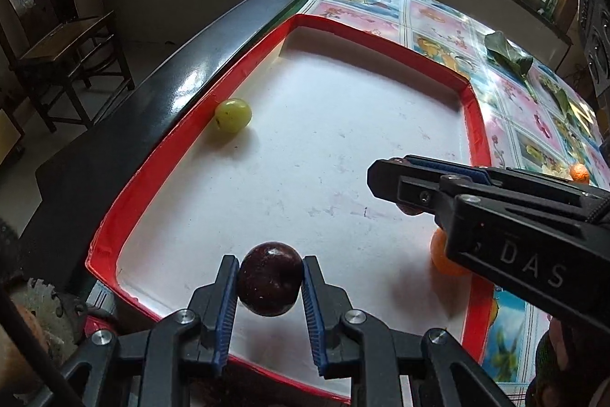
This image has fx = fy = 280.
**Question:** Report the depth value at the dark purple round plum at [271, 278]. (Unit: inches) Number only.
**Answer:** 4.1

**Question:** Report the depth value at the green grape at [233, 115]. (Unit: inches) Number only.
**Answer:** 7.1

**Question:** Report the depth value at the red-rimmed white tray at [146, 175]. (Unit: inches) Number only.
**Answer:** 5.7

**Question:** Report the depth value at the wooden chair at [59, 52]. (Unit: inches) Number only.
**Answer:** 30.0

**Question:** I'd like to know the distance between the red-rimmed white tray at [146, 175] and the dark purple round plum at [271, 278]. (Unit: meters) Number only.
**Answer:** 0.091

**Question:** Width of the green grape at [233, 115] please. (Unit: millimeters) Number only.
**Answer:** 26

